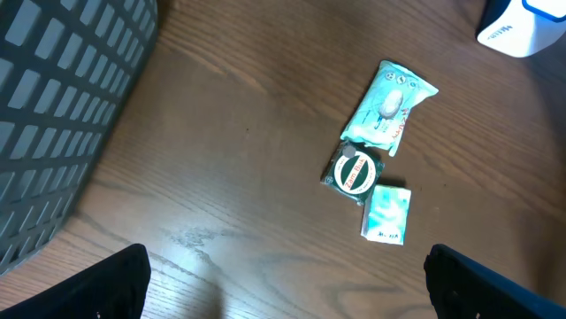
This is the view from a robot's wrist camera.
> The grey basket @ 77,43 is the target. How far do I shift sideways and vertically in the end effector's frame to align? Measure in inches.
left by 6.1; up by 2.2
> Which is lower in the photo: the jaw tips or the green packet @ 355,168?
the jaw tips
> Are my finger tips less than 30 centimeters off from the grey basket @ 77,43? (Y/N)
Y
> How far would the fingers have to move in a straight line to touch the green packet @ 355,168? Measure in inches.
11.7
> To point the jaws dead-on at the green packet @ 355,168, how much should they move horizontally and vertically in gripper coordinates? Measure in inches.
right by 3.6; down by 4.1
